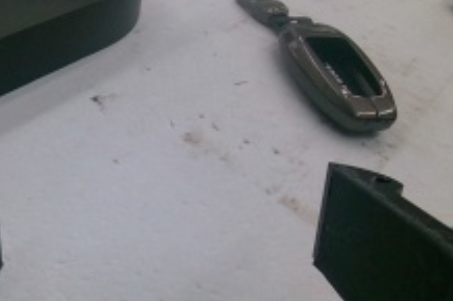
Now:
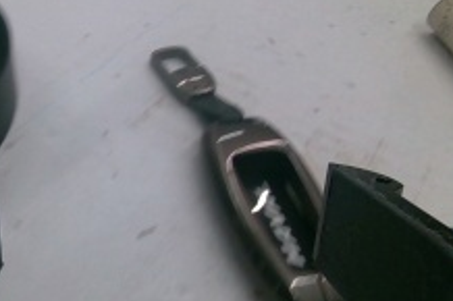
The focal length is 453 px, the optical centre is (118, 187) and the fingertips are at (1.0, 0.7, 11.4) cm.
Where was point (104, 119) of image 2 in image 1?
[205, 25]
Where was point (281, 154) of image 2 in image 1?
[344, 40]
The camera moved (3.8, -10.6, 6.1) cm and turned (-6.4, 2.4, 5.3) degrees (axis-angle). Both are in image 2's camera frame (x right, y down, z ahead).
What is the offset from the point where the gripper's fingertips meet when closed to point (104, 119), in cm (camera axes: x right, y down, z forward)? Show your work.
Same point in image 1: (205, 25)
Lens distortion: small
Corrected for the turn = (205, 25) rotated by (6.4, -2.4, -5.3) degrees = (171, -40)
Disparity in y = -40 - 119 = -159 px
Pixels from centre = -40 - 187 = -227 px
Depth = (focal length × move down - pixels from centre × move ahead) / disparity = (453 × (-10.6) - (-227) × 6.1) / (-159) = (-4801.8 - (-1384.7)) / (-159) = -3417.1 / (-159) = 21.5 cm
Right of the camera = (x - centre x) × depth / focal length = (104 - 118) × 21.5 / 453 = -0.7 cm
Down from the camera = (y - centre y) × depth / focal length = (119 - 187) × 21.5 / 453 = -3.2 cm
Offset = (right, down, depth) - fingertips = (-0.7, -3.2, 21.5) - (1.0, 0.7, 11.4) = (-1.7, -3.9, 10.1) cm
Between the fingers? no
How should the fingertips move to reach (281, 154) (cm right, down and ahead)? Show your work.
Same point in image 1: (344, 40)
Lens distortion: small
Corrected for the turn = (344, 40) rotated by (6.4, -2.4, -5.3) degrees = (313, -35)
Disparity in y = -35 - 154 = -189 px
Pixels from centre = -35 - 187 = -222 px
Depth = (focal length × move down - pixels from centre × move ahead) / disparity = (453 × (-10.6) - (-222) × 6.1) / (-189) = (-4801.8 - (-1354.2)) / (-189) = -3447.6 / (-189) = 18.2 cm
Right of the camera = (x - centre x) × depth / focal length = (281 - 118) × 18.2 / 453 = 6.5 cm
Down from the camera = (y - centre y) × depth / focal length = (154 - 187) × 18.2 / 453 = -1.3 cm
Offset = (right, down, depth) - fingertips = (6.5, -1.3, 18.2) - (1.0, 0.7, 11.4) = (5.5, -2.0, 6.8) cm
Between the fingers? no
